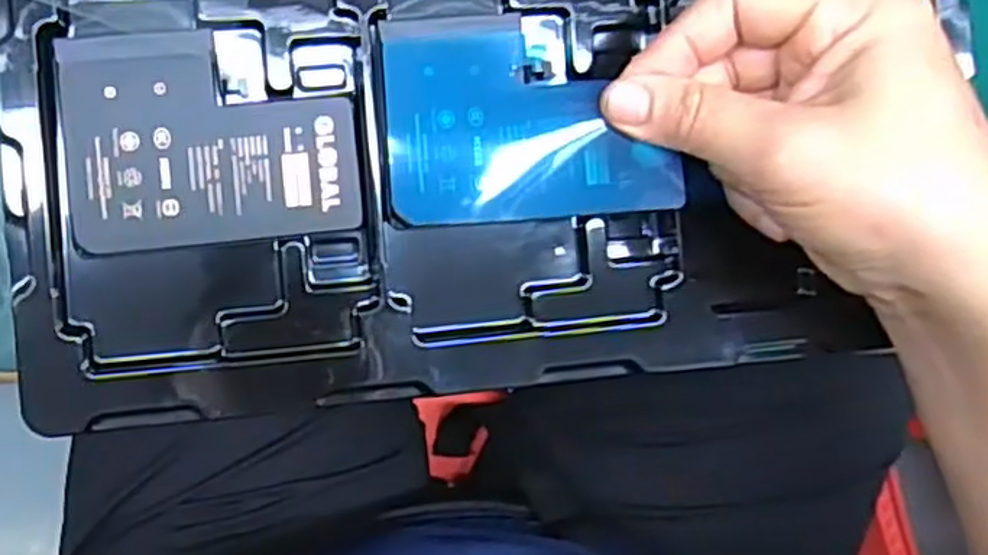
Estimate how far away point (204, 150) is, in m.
0.283
